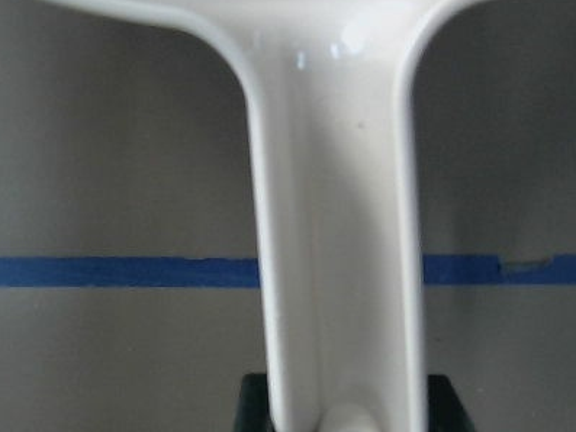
<question>Report the depth value at the spot at (292,200). Roughly is fine. Answer in a sentence.</question>
<answer>The distance from the camera to the spot at (292,200) is 6 inches.</answer>
<question>Could you tell me how far apart the spot at (292,200) and the spot at (100,250) really are? Roughly is fine. Answer in a sentence.</question>
<answer>Measured in 3D, the distance from the spot at (292,200) to the spot at (100,250) is 3 inches.</answer>
<question>Distance of the spot at (511,289) relative to the spot at (164,222)? Roughly is fine. Answer in a sentence.</question>
<answer>distance from the spot at (164,222) to the spot at (511,289) is roughly 4 inches</answer>
